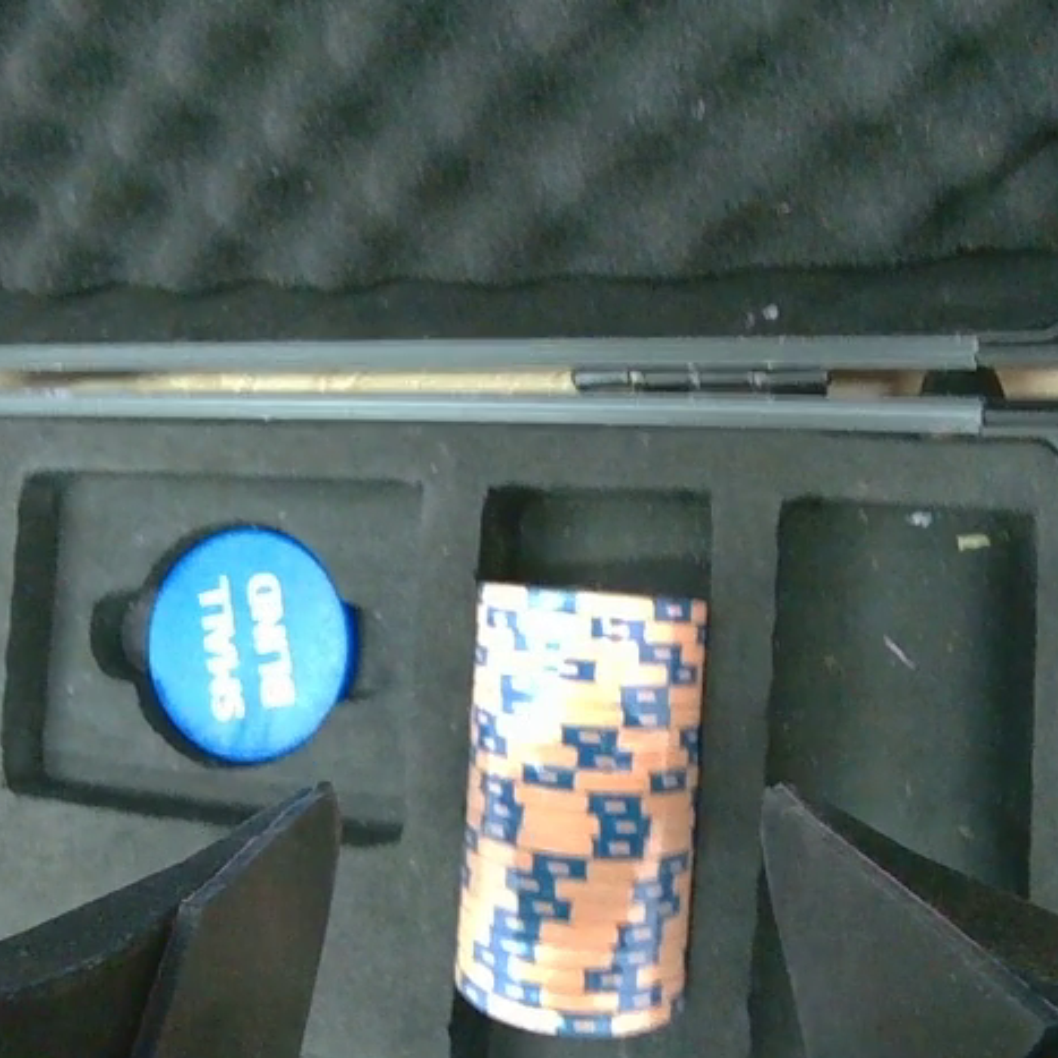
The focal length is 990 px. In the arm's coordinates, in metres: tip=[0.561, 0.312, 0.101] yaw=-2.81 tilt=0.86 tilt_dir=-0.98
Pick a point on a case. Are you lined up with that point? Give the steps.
Case: pixel (911, 538)
Spot straight below the gripper: (565, 790)
Error right in the picture ≈ 0.054 m
Error up in the picture ≈ 0.042 m
Picture right, in the arm's axes = (cos(yaw), sin(yaw)) = (cos(-2.81), sin(-2.81)) = (-0.946, -0.326)
Picture up, in the arm's axes = (-sin(yaw), cos(yaw)) = (0.326, -0.946)
Move = error right × picture right + error up × picture up = 0.054 × (-0.946, -0.326) + 0.042 × (0.326, -0.946) = (-0.037, -0.057) m
Target = tip + move = (0.561, 0.312) + (-0.037, -0.057) = (0.524, 0.255) m
Distance to move = √((-0.037)² + (-0.057)²) = 0.068 m
Lined up (within 0.02 m)? 0.068 ≥ 0.02, so no
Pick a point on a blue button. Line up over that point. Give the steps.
Blue button: pixel (250, 628)
Spot straight below the gripper: (565, 790)
Error right in the picture ≈ -0.078 m
Error up in the picture ≈ 0.026 m
Picture right, in the arm's axes = (cos(yaw), sin(yaw)) = (cos(-2.81), sin(-2.81)) = (-0.946, -0.326)
Picture up, in the arm's axes = (-sin(yaw), cos(yaw)) = (0.326, -0.946)
Move = error right × picture right + error up × picture up = -0.078 × (-0.946, -0.326) + 0.026 × (0.326, -0.946) = (0.082, 0.001) m
Target = tip + move = (0.561, 0.312) + (0.082, 0.001) = (0.643, 0.313) m
Distance to move = √(0.082² + 0.001²) = 0.082 m
Lined up before moving (within 0.02 m)? 0.082 ≥ 0.02, so no
